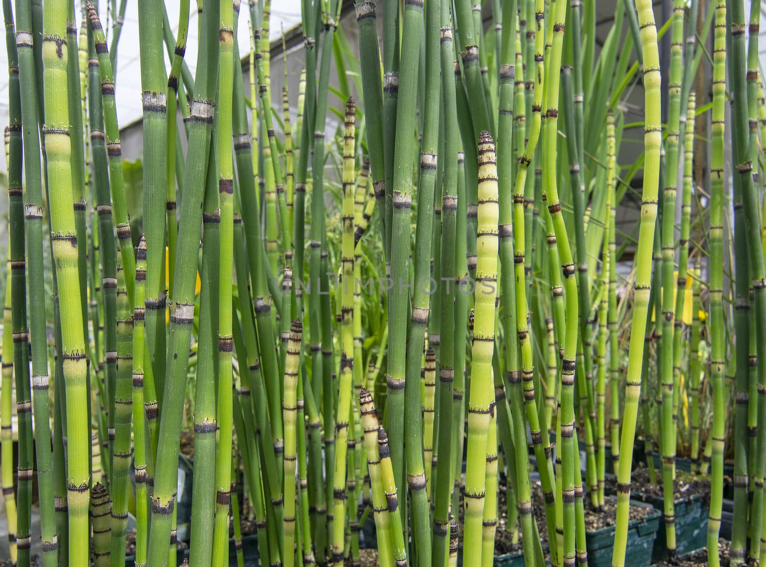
Quick check: width of the segmented stalk @ <482, 345>?
13 millimeters
From this vantage point, how far off is the green bamboo stalk @ <260, 303>?
648 millimeters
Depth reading at the segmented stalk @ <482, 345>?
499 millimeters
Measure the green bamboo stalk @ <260, 303> to the segmented stalk @ <482, 345>, straight line.
220 millimeters
